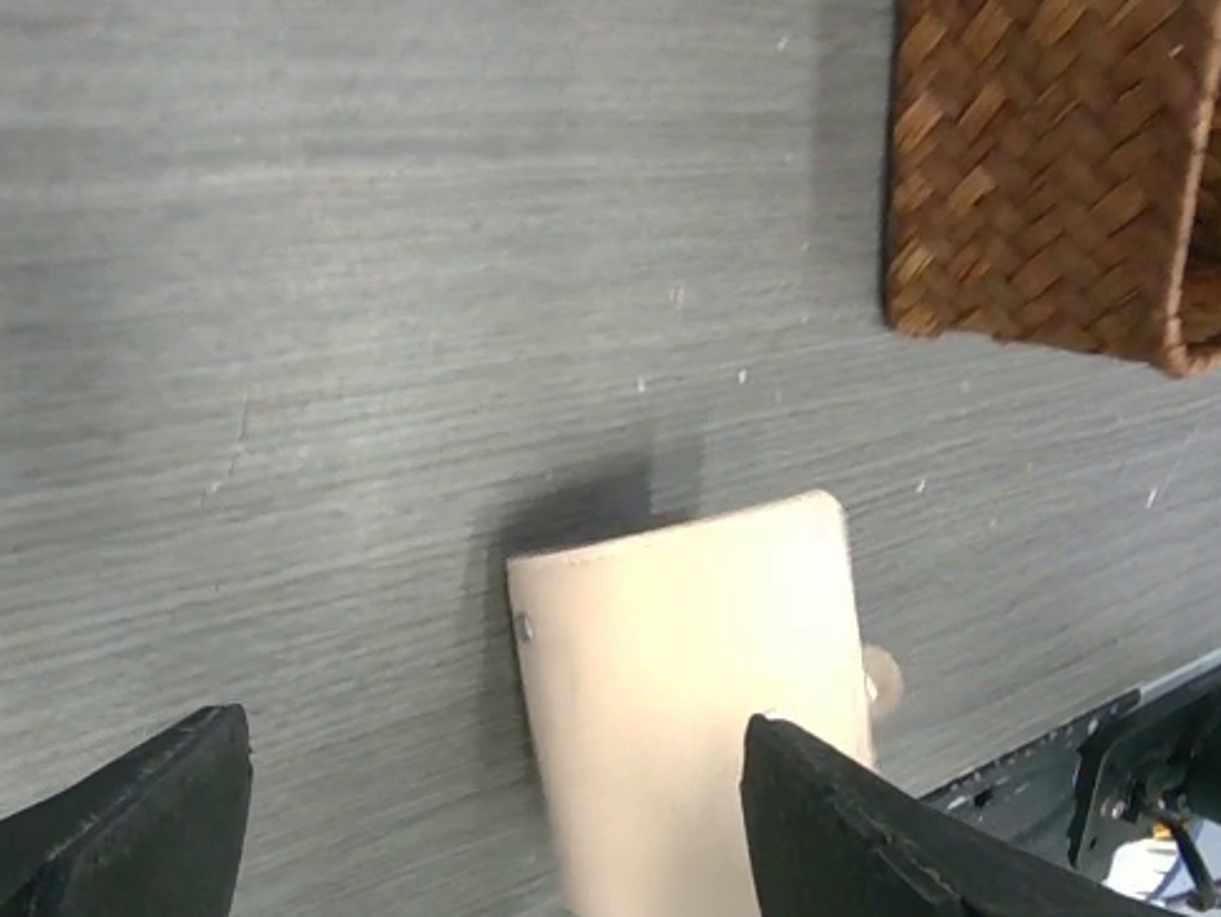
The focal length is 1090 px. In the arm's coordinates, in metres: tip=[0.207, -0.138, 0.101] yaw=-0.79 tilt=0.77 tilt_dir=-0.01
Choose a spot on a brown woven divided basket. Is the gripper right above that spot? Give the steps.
Brown woven divided basket: pixel (1134, 134)
Going straight down, the gripper lands at: (238, 550)
Error right in the picture ≈ 0.182 m
Error up in the picture ≈ 0.081 m
Picture right, in the arm's axes = (cos(yaw), sin(yaw)) = (cos(-0.79), sin(-0.79)) = (0.704, -0.710)
Picture up, in the arm's axes = (-sin(yaw), cos(yaw)) = (0.710, 0.704)
Move = error right · picture right + error up · picture up = 0.182 · (0.704, -0.710) + 0.081 · (0.710, 0.704) = (0.186, -0.072) m
Goal = tip + move = (0.207, -0.138) + (0.186, -0.072) = (0.393, -0.210) m
Length of the move = √(0.186² + (-0.072)²) = 0.199 m
Lined up (within 0.02 m)? 0.199 ≥ 0.02, so no
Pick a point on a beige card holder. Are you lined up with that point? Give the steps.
Beige card holder: pixel (684, 624)
Going straight down, the gripper lands at: (238, 550)
Error right in the picture ≈ 0.093 m
Error up in the picture ≈ -0.026 m
Picture right, in the arm's axes = (cos(yaw), sin(yaw)) = (cos(-0.79), sin(-0.79)) = (0.704, -0.710)
Picture up, in the arm's axes = (-sin(yaw), cos(yaw)) = (0.710, 0.704)
Move = error right · picture right + error up · picture up = 0.093 · (0.704, -0.710) + (-0.026) · (0.710, 0.704) = (0.047, -0.084) m
Goal = tip + move = (0.207, -0.138) + (0.047, -0.084) = (0.254, -0.222) m
Length of the move = √(0.047² + (-0.084)²) = 0.096 m
Lined up (within 0.02 m)? 0.096 ≥ 0.02, so no
